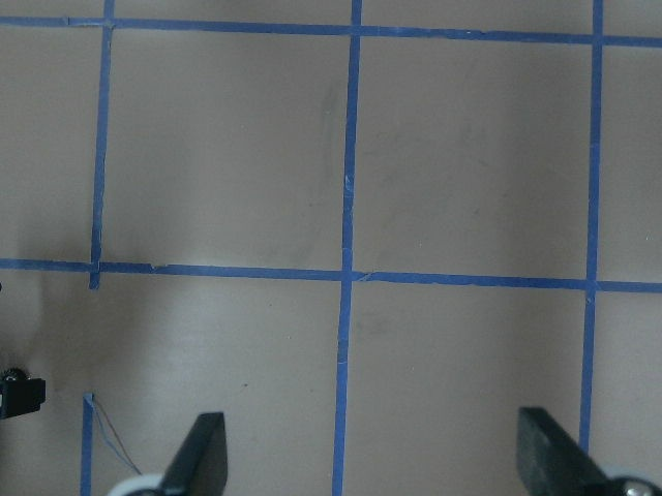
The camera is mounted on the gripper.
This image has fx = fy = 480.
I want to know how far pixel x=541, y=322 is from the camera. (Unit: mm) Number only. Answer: 470
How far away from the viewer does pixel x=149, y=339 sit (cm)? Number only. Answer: 47.2
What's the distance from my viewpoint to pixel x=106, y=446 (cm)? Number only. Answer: 47.2
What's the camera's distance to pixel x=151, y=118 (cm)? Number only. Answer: 47.3
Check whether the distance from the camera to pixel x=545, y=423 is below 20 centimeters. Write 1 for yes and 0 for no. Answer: 1
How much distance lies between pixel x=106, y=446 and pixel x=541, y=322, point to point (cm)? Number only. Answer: 44.4
